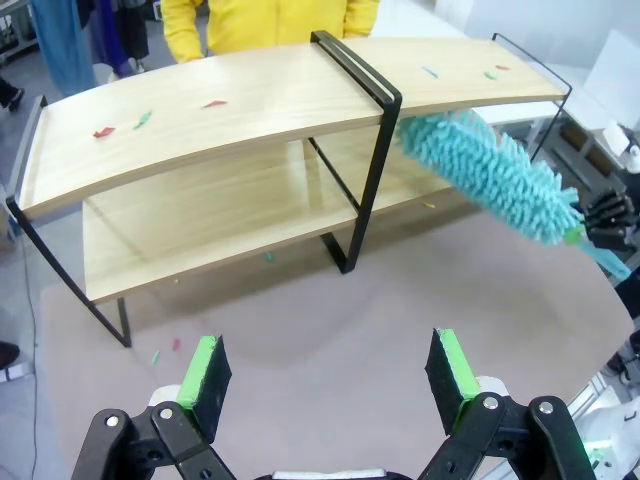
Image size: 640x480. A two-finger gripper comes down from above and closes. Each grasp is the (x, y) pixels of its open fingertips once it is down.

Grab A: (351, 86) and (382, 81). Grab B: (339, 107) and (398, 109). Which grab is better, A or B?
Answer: A

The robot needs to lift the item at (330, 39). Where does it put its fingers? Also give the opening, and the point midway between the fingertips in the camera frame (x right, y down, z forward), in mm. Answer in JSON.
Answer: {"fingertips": [[341, 88], [380, 69]], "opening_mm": 79, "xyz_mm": [51, -202, 407]}

